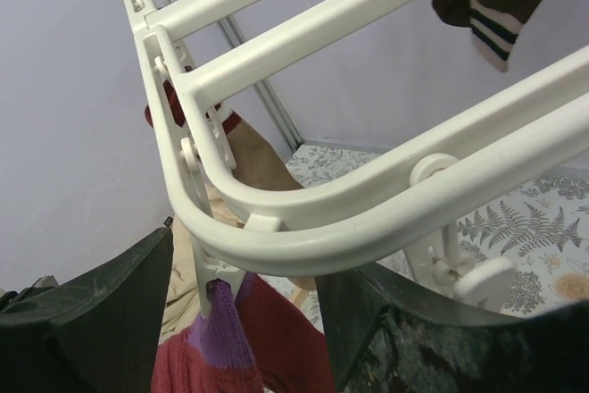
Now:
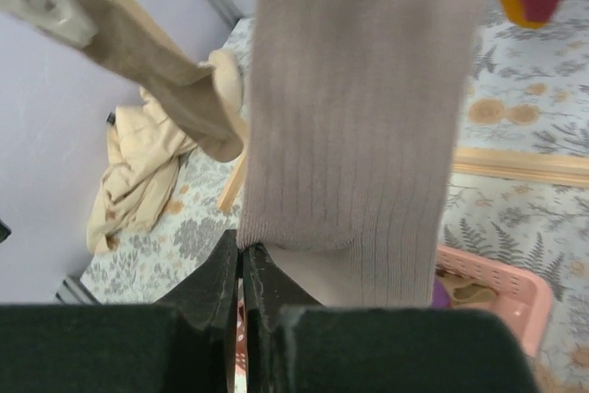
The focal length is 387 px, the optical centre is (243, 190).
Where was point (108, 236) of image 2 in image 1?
hidden
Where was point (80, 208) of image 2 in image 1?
hidden
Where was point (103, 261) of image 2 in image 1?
hidden
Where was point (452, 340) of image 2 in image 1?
on the gripper
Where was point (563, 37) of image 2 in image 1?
out of view
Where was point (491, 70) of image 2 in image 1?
[577, 243]
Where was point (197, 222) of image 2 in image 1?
hidden
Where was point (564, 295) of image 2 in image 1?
out of view
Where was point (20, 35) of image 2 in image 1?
[106, 136]
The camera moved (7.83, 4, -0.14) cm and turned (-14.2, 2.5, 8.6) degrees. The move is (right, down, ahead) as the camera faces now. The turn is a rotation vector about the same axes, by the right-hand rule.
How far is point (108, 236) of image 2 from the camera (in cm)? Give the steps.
Match in image 1: hidden, so can't triangulate
Depth by eye ≈ 81.9 cm
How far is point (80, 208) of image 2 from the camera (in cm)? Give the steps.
Match in image 1: hidden, so can't triangulate
Depth by eye ≈ 83.5 cm
